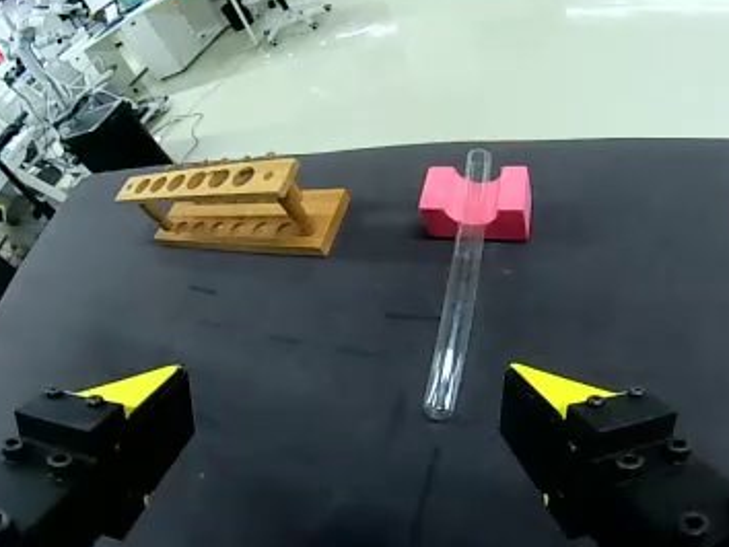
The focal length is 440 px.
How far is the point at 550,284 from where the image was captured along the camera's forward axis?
11.20 inches

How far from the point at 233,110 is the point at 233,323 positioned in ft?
7.731

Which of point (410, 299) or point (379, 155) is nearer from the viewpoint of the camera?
point (410, 299)

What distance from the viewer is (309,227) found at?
1.238 feet

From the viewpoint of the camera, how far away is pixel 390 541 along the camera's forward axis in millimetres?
226

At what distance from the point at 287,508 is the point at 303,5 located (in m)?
3.529

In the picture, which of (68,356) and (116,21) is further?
(116,21)

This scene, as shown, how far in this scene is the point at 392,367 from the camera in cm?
29.5

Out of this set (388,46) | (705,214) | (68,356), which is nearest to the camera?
(705,214)

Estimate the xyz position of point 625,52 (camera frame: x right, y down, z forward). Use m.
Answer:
(1.193, -0.959, 1.521)

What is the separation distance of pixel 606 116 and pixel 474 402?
154.5cm

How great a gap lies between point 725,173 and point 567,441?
341 millimetres

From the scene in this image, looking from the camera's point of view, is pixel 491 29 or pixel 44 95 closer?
pixel 491 29

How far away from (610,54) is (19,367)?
2.228m

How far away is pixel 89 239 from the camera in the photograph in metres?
0.561

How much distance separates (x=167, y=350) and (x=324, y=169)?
0.242 m

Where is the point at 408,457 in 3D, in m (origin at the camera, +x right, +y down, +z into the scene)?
(0.027, 0.116, 0.254)

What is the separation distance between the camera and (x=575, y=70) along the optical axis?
5.138 feet

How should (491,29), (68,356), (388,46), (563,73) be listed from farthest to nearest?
(388,46)
(491,29)
(563,73)
(68,356)

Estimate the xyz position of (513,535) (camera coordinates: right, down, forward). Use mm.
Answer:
(83, 151, 204)

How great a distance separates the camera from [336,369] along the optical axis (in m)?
0.309

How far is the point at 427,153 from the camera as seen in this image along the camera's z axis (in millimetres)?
402

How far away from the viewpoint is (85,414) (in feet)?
0.223
